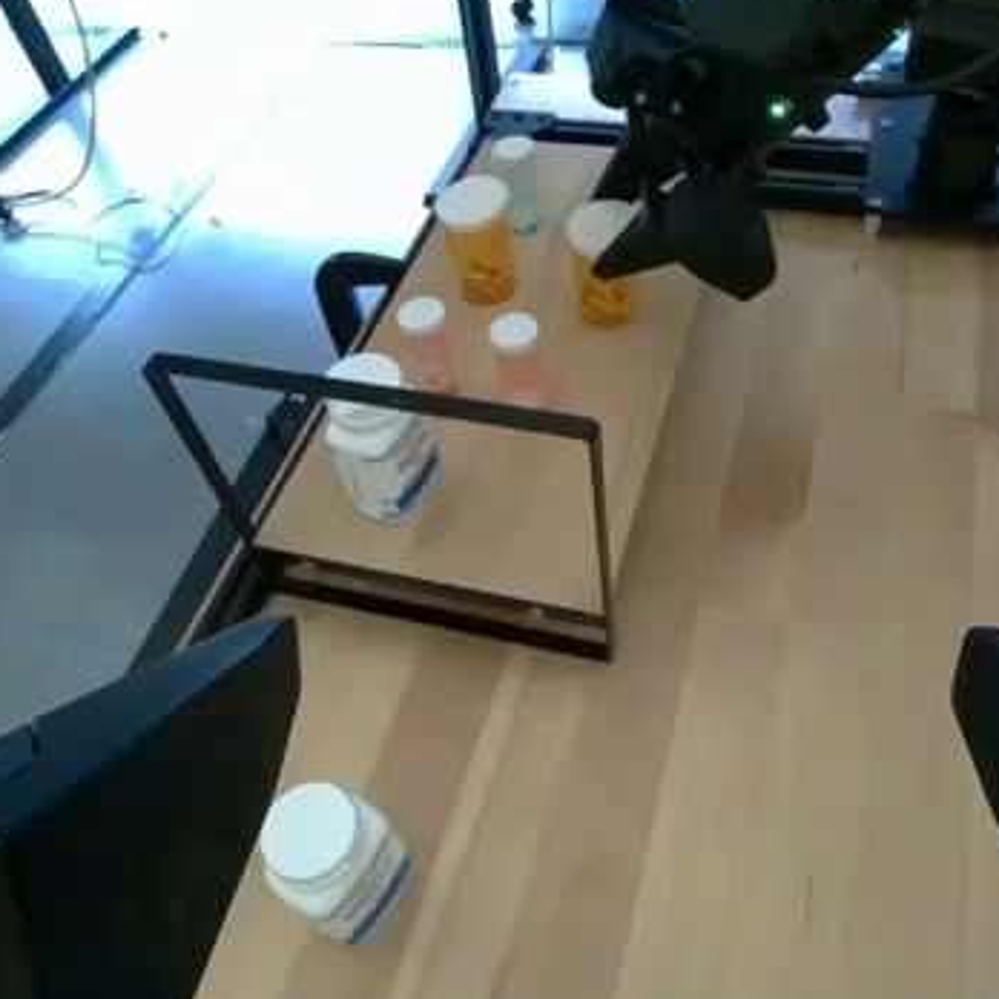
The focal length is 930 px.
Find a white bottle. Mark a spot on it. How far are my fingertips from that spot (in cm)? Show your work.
Where the fingertips would meet: at (631, 667), depth ≈ 11.0 cm
White bottle: at (337, 856), depth ≈ 35.9 cm
Forward = object depth - fingertip depth = 35.9 - 11.0 = 24.9 cm
Right of the fingertips ≈ -9.1 cm
Down from the fingertips ≈ 11.7 cm
Total distance = √(forward² + right² + down²) = √(24.9² + (-9.1)² + 11.7²) = 29.0 cm
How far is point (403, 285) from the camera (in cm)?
62.2
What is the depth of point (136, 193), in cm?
229.4
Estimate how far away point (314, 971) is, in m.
0.411
